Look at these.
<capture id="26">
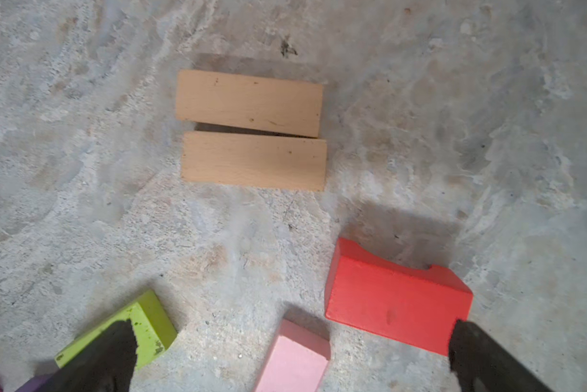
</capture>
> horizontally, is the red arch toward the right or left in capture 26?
right
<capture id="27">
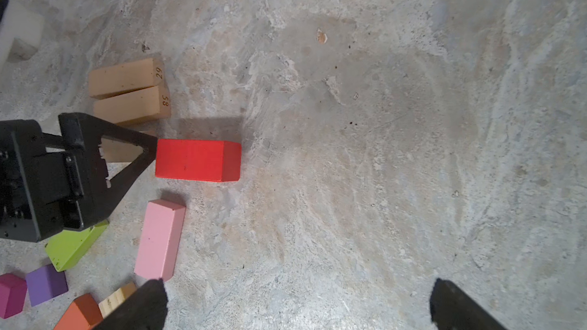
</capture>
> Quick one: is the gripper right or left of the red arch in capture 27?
right
